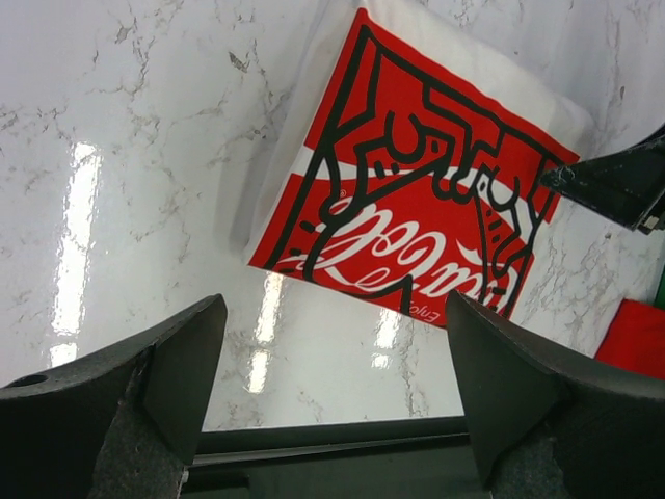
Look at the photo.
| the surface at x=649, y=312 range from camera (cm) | 52.1 |
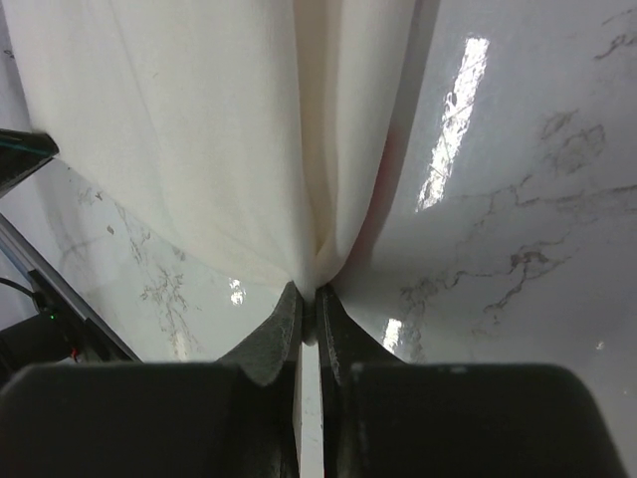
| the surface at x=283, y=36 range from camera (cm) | 11.5 |
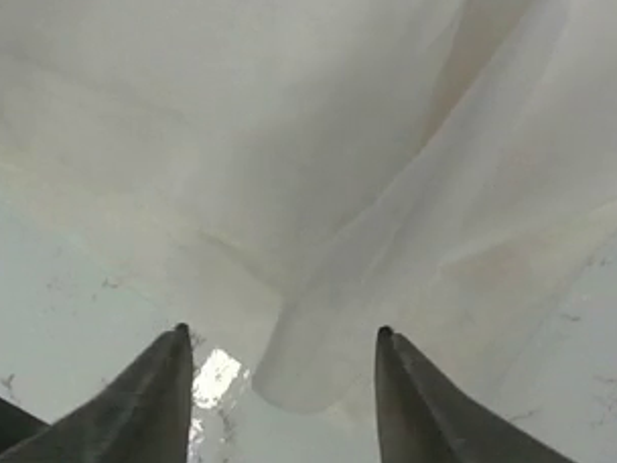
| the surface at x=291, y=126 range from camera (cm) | 22.5 |
